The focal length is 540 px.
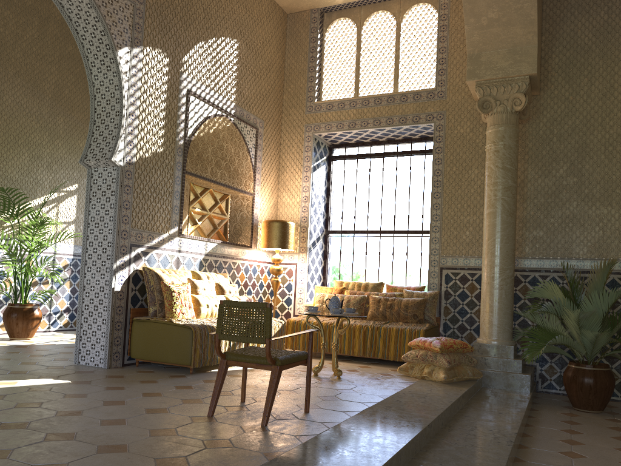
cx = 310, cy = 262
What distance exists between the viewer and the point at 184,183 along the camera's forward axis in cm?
964

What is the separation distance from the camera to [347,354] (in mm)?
10380

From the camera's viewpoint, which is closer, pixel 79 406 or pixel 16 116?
pixel 79 406

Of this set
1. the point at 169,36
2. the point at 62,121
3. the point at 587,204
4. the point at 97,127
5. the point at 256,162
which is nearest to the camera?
the point at 97,127

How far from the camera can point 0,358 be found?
8.68 metres

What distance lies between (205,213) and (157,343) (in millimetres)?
3332

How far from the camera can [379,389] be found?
7.53 m

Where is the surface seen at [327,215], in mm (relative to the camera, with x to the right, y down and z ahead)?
(412, -1184, 13277)

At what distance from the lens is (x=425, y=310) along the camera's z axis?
1058 cm

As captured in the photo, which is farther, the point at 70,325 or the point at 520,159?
the point at 70,325

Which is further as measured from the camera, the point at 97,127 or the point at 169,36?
the point at 169,36

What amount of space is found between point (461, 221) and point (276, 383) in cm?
680

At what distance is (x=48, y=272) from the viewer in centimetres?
1303

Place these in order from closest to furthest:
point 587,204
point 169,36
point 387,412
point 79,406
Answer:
point 79,406 → point 387,412 → point 169,36 → point 587,204

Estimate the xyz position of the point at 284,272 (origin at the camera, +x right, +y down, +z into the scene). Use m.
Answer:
(-0.62, 0.23, 12.61)

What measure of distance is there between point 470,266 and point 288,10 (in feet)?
24.4

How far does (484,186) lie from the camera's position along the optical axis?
10.8 metres

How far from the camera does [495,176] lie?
981 centimetres

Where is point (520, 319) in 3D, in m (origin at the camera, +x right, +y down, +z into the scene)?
(4.04, 1.08, 10.33)

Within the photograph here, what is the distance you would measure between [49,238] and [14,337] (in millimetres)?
2270

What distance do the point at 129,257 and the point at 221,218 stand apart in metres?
3.01

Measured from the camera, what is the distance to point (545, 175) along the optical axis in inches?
406

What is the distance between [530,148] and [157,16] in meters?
7.25
